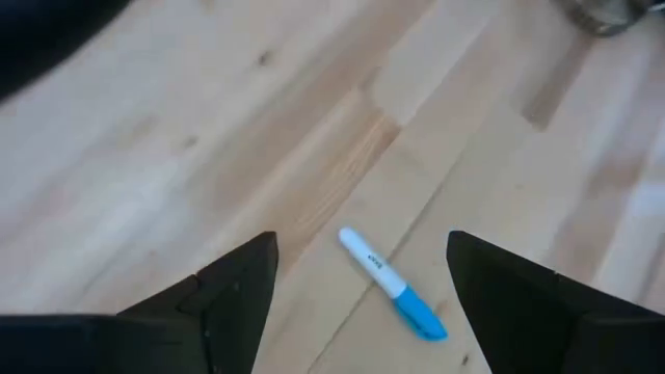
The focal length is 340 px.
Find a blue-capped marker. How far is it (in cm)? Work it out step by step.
Position in the image: (419, 316)
Edge pixels: (342, 229), (439, 340)
Apparent span = √((439 − 342)² + (340 − 229)²) = 147 px
Physical span ≈ 8.7 cm
Distance from the camera = focal length × physical span ÷ apparent span = 340 × 8.7 ÷ 147 = 20.1 cm
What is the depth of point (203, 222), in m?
0.19
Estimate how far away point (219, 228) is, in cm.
19.4
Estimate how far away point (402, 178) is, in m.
0.23
